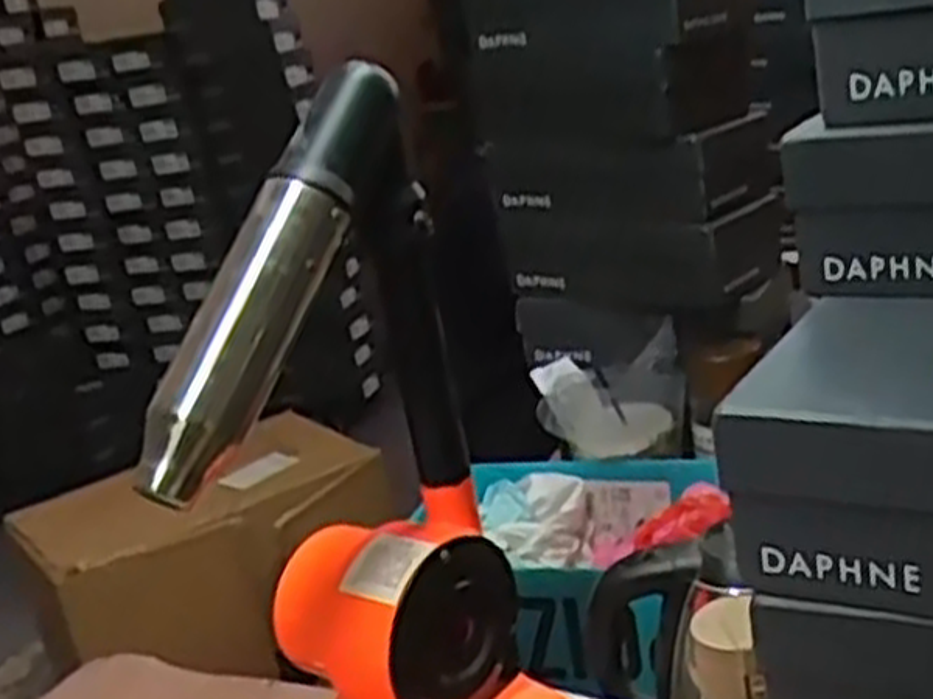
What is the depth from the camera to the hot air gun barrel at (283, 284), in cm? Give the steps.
Edges: (382, 67), (156, 501)
Actual size across the view: about 27.5 cm
Size in pixels = sqrt((382 - 156)^2 + (501 - 67)^2) = 489 px
Focal length: about 1180 px
Distance = focal length * actual size / size in pixels = 1180 * 27.5 / 489 = 66.4 cm
